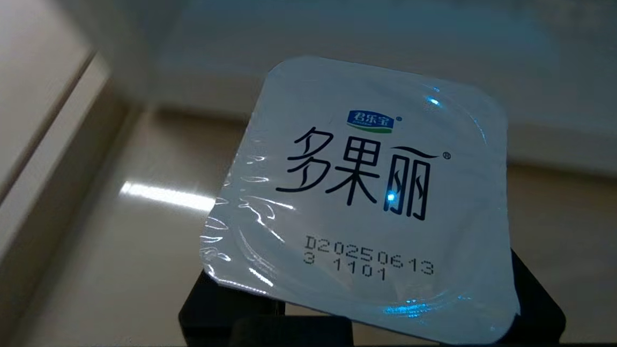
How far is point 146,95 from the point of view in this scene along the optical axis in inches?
8.53

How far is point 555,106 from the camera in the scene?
0.537ft

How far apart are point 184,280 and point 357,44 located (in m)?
0.154

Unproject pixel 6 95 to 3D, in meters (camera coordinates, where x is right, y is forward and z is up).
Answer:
(-0.203, 0.242, 0.053)

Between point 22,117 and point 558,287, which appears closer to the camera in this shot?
point 558,287

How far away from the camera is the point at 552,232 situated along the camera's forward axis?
18.7cm

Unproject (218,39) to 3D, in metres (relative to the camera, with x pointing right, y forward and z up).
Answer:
(-0.047, 0.187, 0.071)

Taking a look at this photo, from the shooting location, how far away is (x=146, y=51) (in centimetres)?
18.6

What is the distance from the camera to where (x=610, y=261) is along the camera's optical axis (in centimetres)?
18.0

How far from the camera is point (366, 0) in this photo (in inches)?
7.49

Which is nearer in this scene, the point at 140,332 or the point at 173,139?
the point at 140,332

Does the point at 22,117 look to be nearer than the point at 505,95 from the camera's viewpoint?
No

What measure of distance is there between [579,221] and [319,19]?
0.597 feet

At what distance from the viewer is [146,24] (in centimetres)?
17.3

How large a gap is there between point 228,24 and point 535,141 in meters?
0.176

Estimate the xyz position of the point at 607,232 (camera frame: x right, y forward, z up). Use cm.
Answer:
(16.4, 18.6, -3.2)

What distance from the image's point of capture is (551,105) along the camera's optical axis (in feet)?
0.538

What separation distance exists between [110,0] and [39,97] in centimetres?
12.7

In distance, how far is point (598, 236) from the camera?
185mm

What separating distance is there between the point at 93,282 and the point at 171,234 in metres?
0.046

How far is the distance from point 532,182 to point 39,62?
33.7 centimetres
